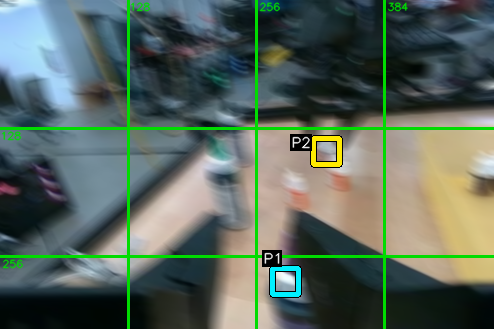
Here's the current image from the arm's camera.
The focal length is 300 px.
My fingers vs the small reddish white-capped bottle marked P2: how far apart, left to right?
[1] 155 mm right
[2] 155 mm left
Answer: 1
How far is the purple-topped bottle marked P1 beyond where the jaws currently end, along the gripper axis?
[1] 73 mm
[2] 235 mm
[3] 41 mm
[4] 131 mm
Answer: 1
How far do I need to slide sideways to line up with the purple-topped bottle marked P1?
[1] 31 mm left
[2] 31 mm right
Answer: 2
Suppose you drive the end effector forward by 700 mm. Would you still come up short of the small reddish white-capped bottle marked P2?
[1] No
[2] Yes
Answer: 1
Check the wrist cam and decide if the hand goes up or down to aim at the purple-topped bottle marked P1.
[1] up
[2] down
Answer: 2
